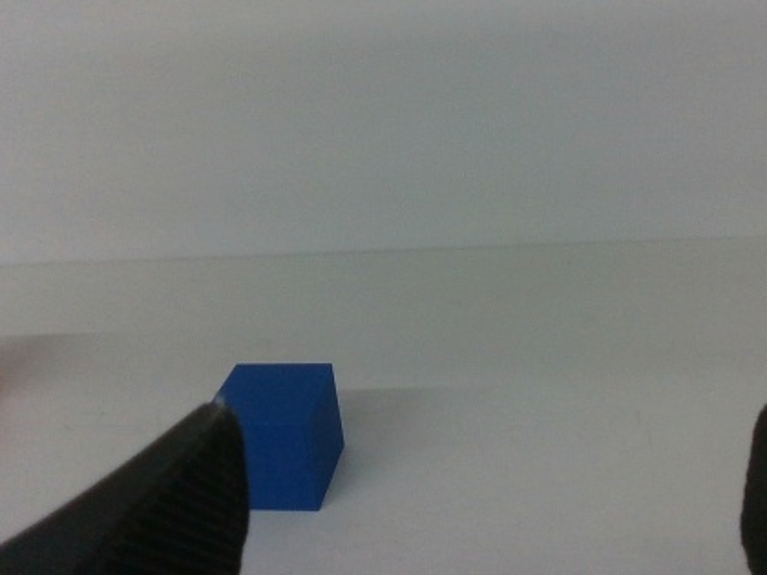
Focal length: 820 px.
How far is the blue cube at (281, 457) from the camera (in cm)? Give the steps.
Real span ≈ 7.0 cm
Endpoints: (281, 364), (281, 510)
Span in pixels = 510 - 364 = 146 px
Distance = focal length * real span / span in pixels = 820 * 7.0 / 146 = 39.3 cm
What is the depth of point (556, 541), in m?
0.362
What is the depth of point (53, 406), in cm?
49.4
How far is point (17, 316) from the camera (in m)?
0.608
